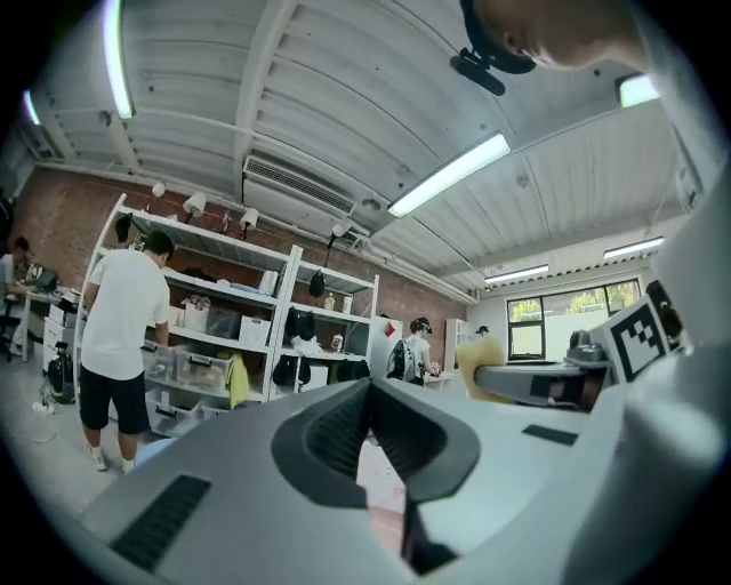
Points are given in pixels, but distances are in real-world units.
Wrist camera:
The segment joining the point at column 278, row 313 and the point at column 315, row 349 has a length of 0.48 meters.
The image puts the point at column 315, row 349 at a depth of 1.56 meters.
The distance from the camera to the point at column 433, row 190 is 1.31 meters.
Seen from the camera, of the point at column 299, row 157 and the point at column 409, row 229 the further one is the point at column 409, row 229.
